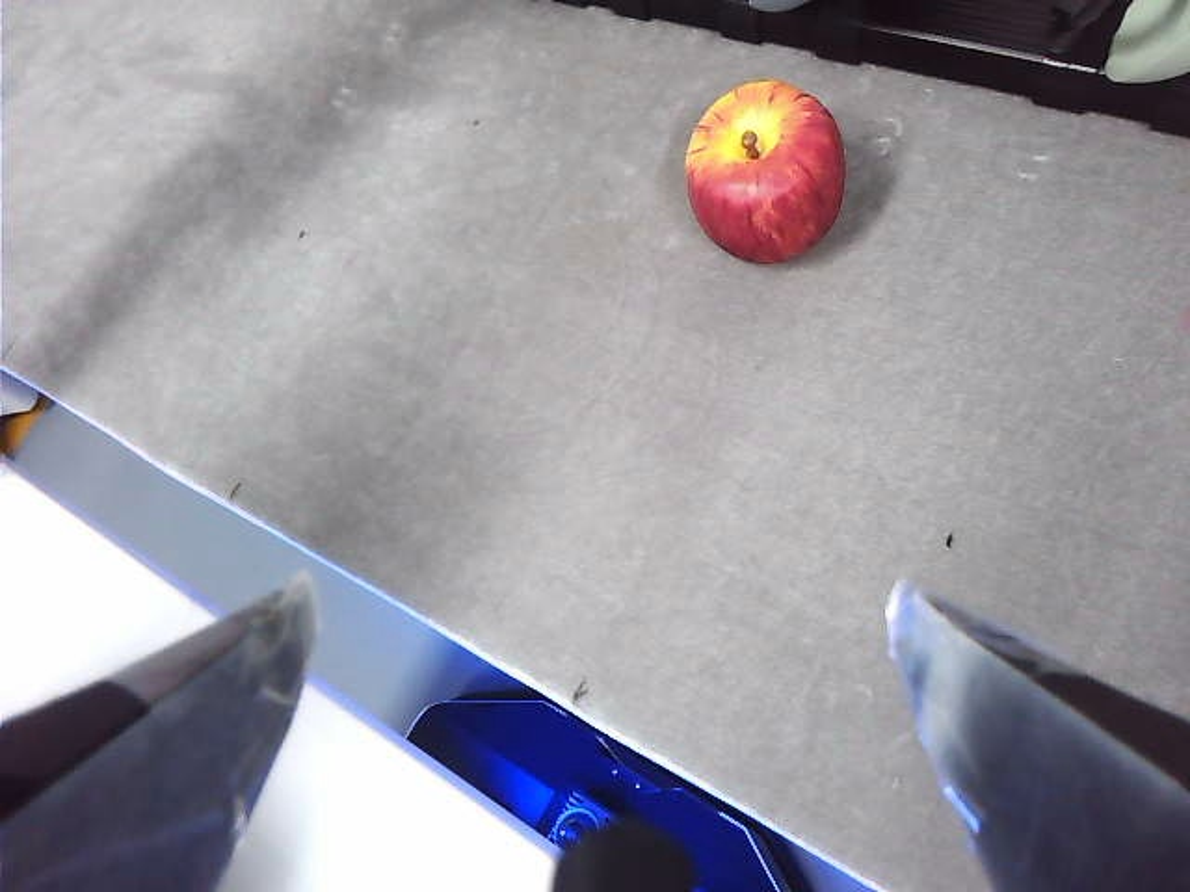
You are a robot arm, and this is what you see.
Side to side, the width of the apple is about 2.7 inches.
